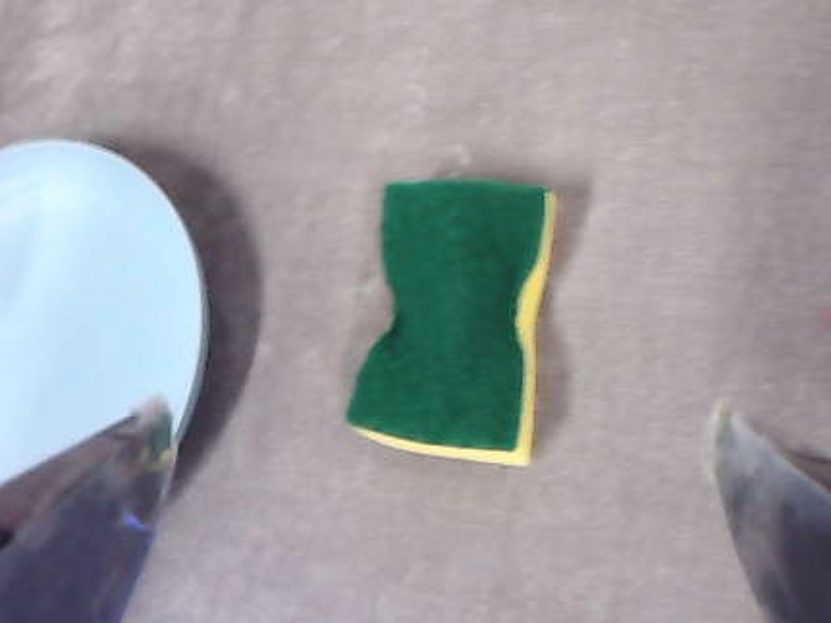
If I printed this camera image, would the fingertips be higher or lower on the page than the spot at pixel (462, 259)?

Lower

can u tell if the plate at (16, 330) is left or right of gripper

Left

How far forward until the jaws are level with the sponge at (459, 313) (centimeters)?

17.0 cm

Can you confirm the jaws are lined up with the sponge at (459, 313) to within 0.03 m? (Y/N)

N

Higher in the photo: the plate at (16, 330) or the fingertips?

The plate at (16, 330)

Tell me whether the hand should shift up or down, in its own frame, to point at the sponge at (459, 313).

Down

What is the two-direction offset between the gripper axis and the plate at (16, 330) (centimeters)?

20.4 cm to the left / 11.0 cm down

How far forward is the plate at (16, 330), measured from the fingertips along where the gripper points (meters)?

0.262 m

